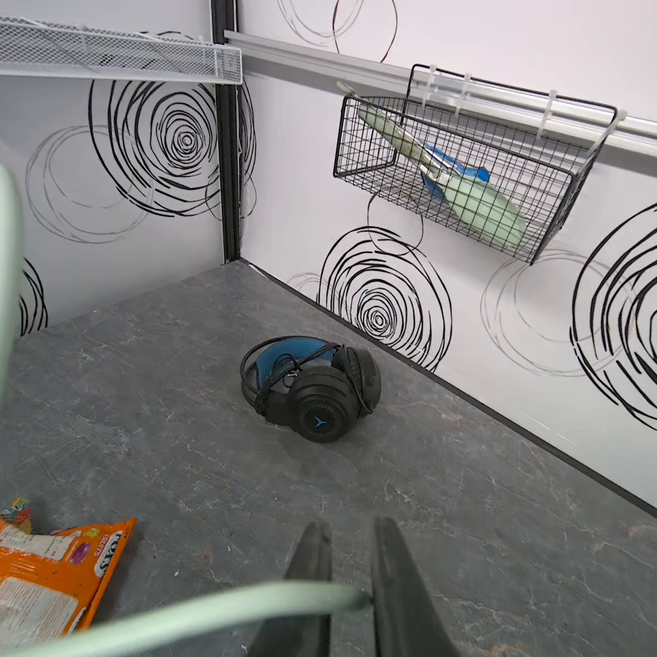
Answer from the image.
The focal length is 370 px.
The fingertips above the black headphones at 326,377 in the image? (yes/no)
no
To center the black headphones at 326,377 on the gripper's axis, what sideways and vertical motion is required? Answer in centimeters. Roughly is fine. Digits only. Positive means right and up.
[-3, -19]
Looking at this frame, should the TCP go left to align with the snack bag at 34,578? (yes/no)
yes
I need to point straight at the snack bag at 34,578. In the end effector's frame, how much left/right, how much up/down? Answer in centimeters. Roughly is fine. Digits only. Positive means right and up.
[-27, -24]
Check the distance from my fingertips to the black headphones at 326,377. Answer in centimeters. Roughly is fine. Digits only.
40
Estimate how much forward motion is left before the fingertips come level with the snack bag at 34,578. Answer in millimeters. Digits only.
133
